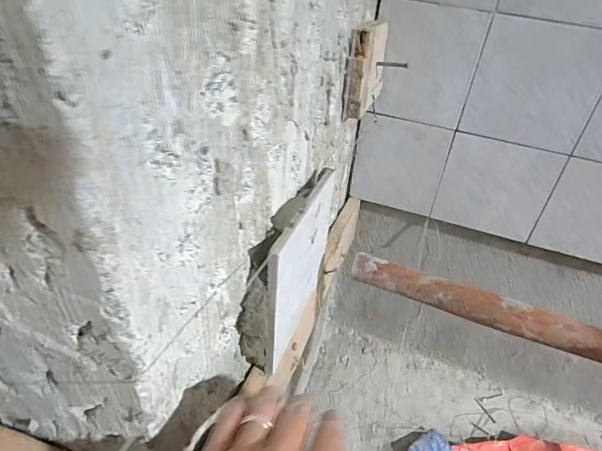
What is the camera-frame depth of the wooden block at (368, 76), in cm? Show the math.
Opposite edges: (371, 22), (358, 119)
Actual size parallel to the image plane ≈ 12.1 cm
Size in the image = √((371 − 358)² + (119 − 22)²) = 98 px
Focal length ≈ 370 px
Distance from the camera = focal length × actual size ÷ size in the image = 370 × 12.1 ÷ 98 = 45.7 cm
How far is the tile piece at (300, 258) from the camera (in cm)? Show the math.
Opposite edges: (315, 183), (273, 373)
Actual size parallel to the image plane ≈ 19.3 cm
Size in the image = √((315 − 273)² + (373 − 183)²) = 195 px
Distance from the camera = focal length × actual size ÷ size in the image = 370 × 19.3 ÷ 195 = 36.6 cm
